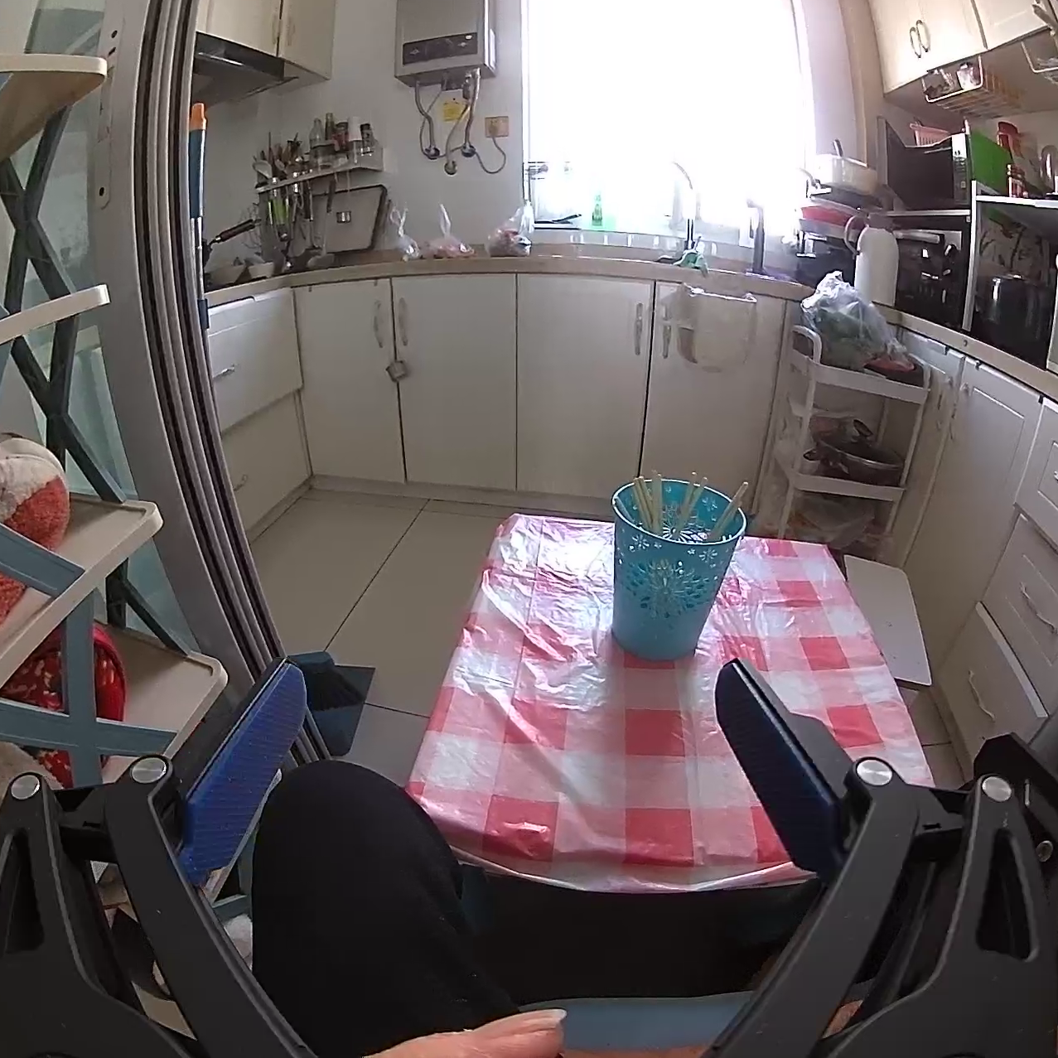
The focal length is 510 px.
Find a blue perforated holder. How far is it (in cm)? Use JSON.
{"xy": [674, 572], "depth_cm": 44.3}
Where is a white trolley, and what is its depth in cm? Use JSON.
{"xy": [843, 446], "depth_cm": 109.4}
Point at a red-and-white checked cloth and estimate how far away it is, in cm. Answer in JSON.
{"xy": [644, 744], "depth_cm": 42.0}
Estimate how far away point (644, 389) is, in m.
1.34
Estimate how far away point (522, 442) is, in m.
1.51
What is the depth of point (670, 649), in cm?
50.0
